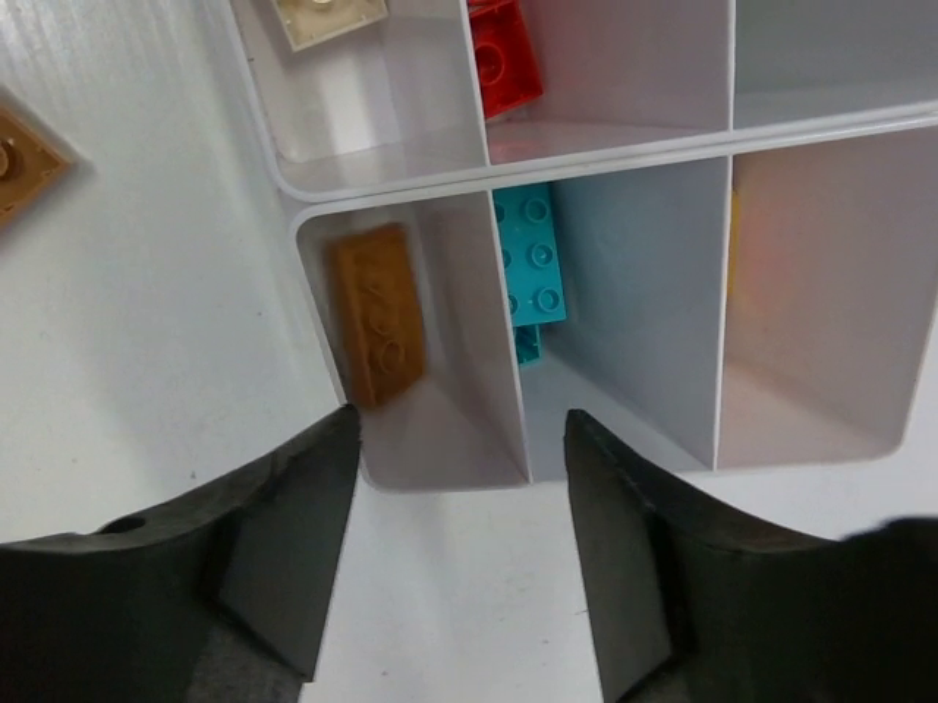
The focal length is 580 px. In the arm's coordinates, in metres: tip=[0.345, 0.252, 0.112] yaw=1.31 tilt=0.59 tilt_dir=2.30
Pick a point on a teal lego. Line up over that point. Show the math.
Teal lego: at (522, 208)
Going straight down, the gripper lands at: (403, 332)
Offset right in the image ≈ 0.043 m
Offset up in the image ≈ 0.043 m
Image right, in the arm's axes = (cos(yaw), sin(yaw)) = (cos(1.31), sin(1.31)) = (0.258, 0.966)
Image up, in the arm's axes = (-sin(yaw), cos(yaw)) = (-0.966, 0.258)
Move = offset right × image right + offset up × image up = 0.043 × (0.258, 0.966) + 0.043 × (-0.966, 0.258) = (-0.030, 0.053) m
Goal = tip + move = (0.345, 0.252) + (-0.030, 0.053) = (0.315, 0.305) m
Length of the move = √((-0.030)² + 0.053²) = 0.061 m
Lined up before moving (within 0.02 m)? 0.061 ≥ 0.02, so no
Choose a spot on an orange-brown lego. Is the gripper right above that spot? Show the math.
Orange-brown lego: at (373, 274)
Going straight down, the gripper lands at: (403, 332)
Offset right in the image ≈ -0.011 m
Offset up in the image ≈ 0.024 m
Image right, in the arm's axes = (cos(yaw), sin(yaw)) = (cos(1.31), sin(1.31)) = (0.258, 0.966)
Image up, in the arm's axes = (-sin(yaw), cos(yaw)) = (-0.966, 0.258)
Move = offset right × image right + offset up × image up = -0.011 × (0.258, 0.966) + 0.024 × (-0.966, 0.258) = (-0.026, -0.004) m
Goal = tip + move = (0.345, 0.252) + (-0.026, -0.004) = (0.319, 0.248) m
Length of the move = √((-0.026)² + (-0.004)²) = 0.026 m
Lined up (within 0.02 m)? 0.026 ≥ 0.02, so no
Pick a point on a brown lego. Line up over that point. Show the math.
Brown lego: at (31, 164)
Going straight down, the gripper lands at: (403, 332)
Offset right in the image ≈ -0.107 m
Offset up in the image ≈ 0.060 m
Image right, in the arm's axes = (cos(yaw), sin(yaw)) = (cos(1.31), sin(1.31)) = (0.258, 0.966)
Image up, in the arm's axes = (-sin(yaw), cos(yaw)) = (-0.966, 0.258)
Move = offset right × image right + offset up × image up = -0.107 × (0.258, 0.966) + 0.060 × (-0.966, 0.258) = (-0.086, -0.088) m
Goal = tip + move = (0.345, 0.252) + (-0.086, -0.088) = (0.259, 0.164) m
Length of the move = √((-0.086)² + (-0.088)²) = 0.123 m
Lined up before moving (within 0.02 m)? 0.123 ≥ 0.02, so no
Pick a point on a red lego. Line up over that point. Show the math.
Red lego: at (509, 76)
Going straight down, the gripper lands at: (403, 332)
Offset right in the image ≈ 0.042 m
Offset up in the image ≈ 0.085 m
Image right, in the arm's axes = (cos(yaw), sin(yaw)) = (cos(1.31), sin(1.31)) = (0.258, 0.966)
Image up, in the arm's axes = (-sin(yaw), cos(yaw)) = (-0.966, 0.258)
Move = offset right × image right + offset up × image up = 0.042 × (0.258, 0.966) + 0.085 × (-0.966, 0.258) = (-0.071, 0.063) m
Goal = tip + move = (0.345, 0.252) + (-0.071, 0.063) = (0.274, 0.315) m
Length of the move = √((-0.071)² + 0.063²) = 0.095 m
Lined up before moving (within 0.02 m)? 0.095 ≥ 0.02, so no
